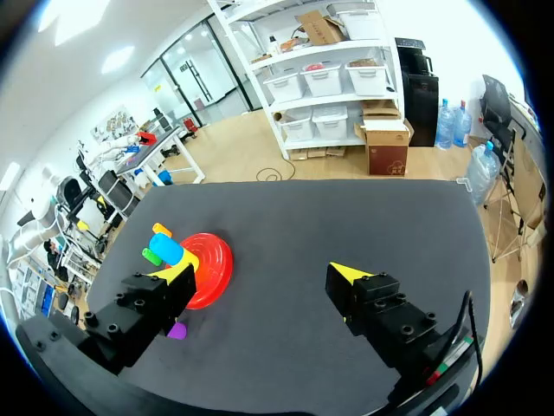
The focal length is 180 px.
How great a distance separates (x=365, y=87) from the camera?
1.002 metres

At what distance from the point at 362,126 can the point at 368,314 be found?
4.805 ft

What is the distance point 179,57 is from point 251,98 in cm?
228.6

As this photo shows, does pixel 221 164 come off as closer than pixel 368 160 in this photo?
No

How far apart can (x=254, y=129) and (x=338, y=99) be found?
1754 mm

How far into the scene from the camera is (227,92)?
382.0 centimetres

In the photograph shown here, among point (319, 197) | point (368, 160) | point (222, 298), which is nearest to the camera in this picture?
point (222, 298)

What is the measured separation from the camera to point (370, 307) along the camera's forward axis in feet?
0.197

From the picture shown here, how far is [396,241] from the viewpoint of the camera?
0.808 ft

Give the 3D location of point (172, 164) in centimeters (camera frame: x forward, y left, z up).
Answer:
(315.6, 182.1, 74.5)

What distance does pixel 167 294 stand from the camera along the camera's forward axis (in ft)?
0.225

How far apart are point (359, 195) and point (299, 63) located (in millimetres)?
1741

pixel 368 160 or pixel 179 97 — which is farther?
pixel 179 97

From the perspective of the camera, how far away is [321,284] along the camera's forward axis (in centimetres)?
25.6

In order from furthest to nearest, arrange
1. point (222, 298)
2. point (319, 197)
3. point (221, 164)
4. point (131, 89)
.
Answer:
1. point (131, 89)
2. point (221, 164)
3. point (319, 197)
4. point (222, 298)

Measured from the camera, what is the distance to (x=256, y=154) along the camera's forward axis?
2144mm

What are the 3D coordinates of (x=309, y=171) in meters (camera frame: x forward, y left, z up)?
(1.604, -0.381, 0.284)

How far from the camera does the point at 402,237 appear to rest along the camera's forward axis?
0.245 meters

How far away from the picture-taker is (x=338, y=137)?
4.885 ft

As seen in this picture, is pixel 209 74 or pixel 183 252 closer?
pixel 183 252

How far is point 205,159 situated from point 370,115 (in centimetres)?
230.2

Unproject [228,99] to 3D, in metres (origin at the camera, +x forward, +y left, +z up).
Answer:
(3.799, 0.927, 2.465)

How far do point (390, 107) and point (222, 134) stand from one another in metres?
2.755
